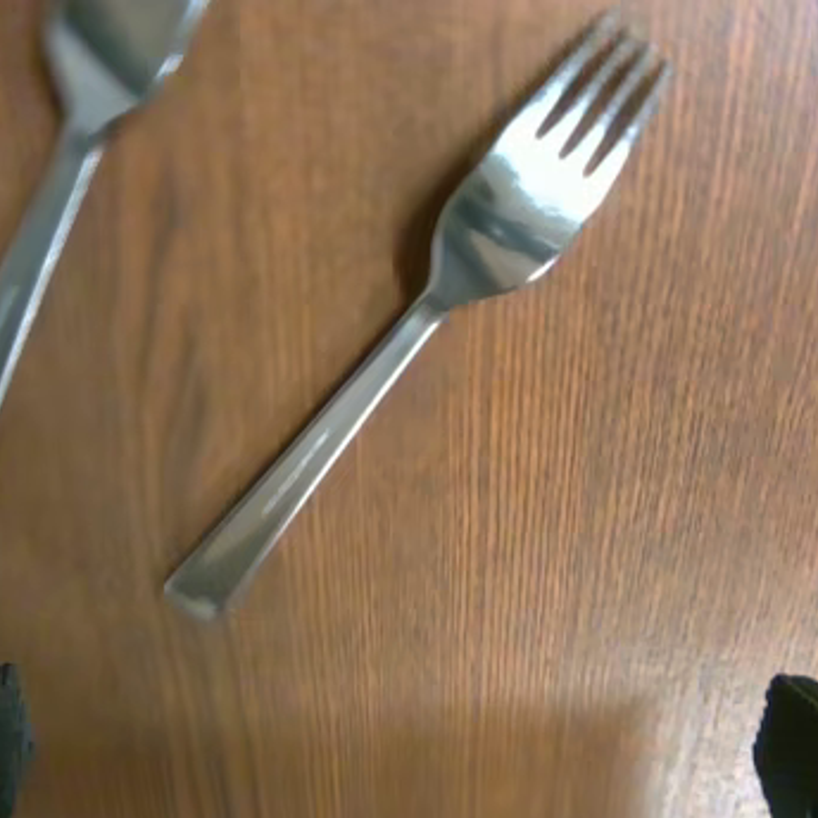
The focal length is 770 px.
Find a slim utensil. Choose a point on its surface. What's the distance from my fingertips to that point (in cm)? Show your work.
Where the fingertips would meet: pixel (383, 708), depth ≈ 9.5 cm
Slim utensil: pixel (538, 186), depth ≈ 16.7 cm
Forward = object depth - fingertip depth = 16.7 - 9.5 = 7.2 cm
Right of the fingertips ≈ 3.3 cm
Down from the fingertips ≈ -8.6 cm
Distance = √(forward² + right² + down²) = √(7.2² + 3.3² + (-8.6)²) = 11.7 cm
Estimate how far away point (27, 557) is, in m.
0.220
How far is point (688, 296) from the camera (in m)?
0.186
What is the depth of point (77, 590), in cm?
22.4
